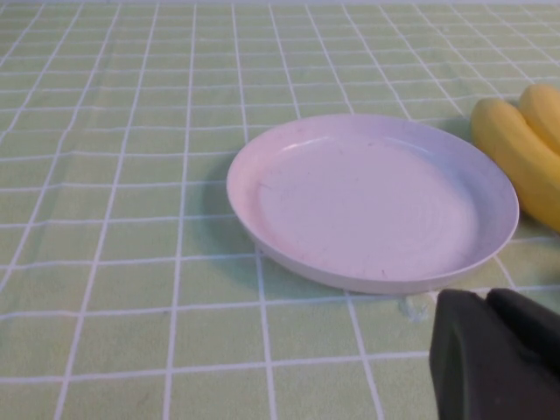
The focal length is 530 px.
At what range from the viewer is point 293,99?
1.636 ft

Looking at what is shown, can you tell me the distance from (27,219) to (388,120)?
10.93 inches

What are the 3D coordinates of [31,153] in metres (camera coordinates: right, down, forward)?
(-0.191, -0.050, 0.417)

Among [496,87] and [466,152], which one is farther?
[496,87]

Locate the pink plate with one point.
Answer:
(372, 202)

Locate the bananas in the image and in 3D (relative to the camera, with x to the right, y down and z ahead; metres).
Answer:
[520, 149], at (0.164, -0.046, 0.358)

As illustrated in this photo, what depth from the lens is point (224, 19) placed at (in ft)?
2.229

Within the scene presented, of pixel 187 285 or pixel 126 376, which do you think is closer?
pixel 126 376

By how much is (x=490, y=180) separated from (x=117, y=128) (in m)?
0.299

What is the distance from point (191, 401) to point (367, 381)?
0.084 meters

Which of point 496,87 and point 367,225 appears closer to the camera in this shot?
point 367,225

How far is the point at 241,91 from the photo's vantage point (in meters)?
0.512

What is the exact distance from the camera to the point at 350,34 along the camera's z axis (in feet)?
2.100

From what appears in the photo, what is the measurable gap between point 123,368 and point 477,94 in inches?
16.26

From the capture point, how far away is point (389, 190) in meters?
0.376

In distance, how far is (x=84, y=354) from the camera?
0.267 meters

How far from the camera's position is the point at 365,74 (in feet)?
1.790

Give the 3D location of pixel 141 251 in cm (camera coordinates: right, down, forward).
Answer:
(-8.4, 2.1, 32.8)

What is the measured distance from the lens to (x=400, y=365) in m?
0.263
